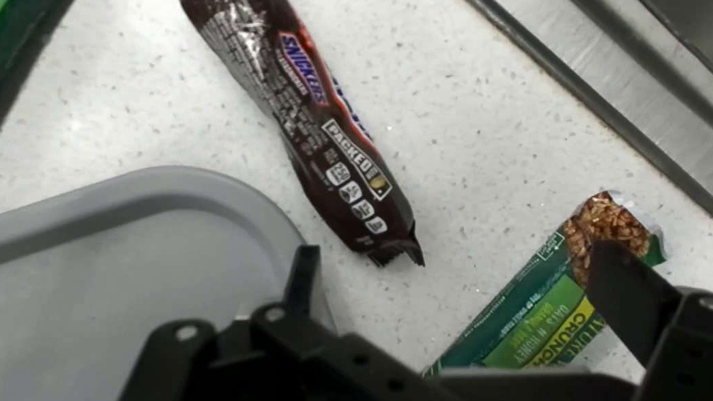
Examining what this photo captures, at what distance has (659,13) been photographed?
215 mm

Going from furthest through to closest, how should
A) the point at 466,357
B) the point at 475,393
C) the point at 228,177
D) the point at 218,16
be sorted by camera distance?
the point at 466,357, the point at 228,177, the point at 218,16, the point at 475,393

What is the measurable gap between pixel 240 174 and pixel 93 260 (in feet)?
0.243

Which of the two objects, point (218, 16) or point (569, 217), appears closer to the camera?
point (218, 16)

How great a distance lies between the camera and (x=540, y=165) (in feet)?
0.737

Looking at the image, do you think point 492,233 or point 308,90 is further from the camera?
point 492,233

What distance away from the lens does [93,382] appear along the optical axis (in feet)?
0.750

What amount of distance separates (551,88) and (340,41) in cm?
9.4

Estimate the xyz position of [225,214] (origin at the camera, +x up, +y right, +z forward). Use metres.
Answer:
(-0.006, -0.055, 0.211)

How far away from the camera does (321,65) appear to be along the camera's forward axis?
0.196 m

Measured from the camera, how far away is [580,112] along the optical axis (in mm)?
221

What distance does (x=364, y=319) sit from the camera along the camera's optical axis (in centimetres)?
23.5

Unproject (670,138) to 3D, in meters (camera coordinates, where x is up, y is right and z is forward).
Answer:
(0.028, 0.141, 0.223)

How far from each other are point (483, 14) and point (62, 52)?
0.563 feet

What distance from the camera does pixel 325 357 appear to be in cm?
9.1

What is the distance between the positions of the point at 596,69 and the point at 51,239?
24.1 cm

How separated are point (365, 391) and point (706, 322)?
0.242ft

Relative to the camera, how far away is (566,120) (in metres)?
0.221

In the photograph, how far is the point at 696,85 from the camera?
221 mm

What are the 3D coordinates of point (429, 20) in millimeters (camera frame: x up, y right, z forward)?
(75, 30, 208)

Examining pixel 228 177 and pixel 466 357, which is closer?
pixel 228 177

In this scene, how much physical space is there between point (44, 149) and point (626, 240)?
25.1cm

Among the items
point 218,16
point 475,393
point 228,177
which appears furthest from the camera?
point 228,177
